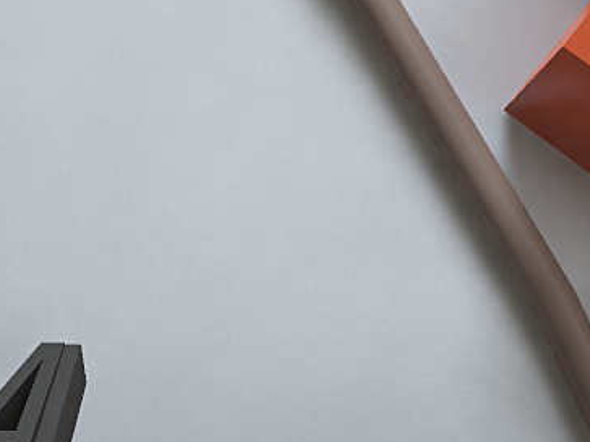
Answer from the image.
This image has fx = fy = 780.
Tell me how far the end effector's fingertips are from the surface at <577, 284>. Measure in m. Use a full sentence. The surface at <577, 284> lies roughly 0.035m from the fingertips.
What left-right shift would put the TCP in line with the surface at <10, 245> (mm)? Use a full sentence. The lateral offset of the surface at <10, 245> from the gripper fingertips is 62mm to the left.
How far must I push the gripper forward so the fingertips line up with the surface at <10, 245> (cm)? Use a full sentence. Along the tool axis, the surface at <10, 245> sits beyond the tool tip by 2.8cm.
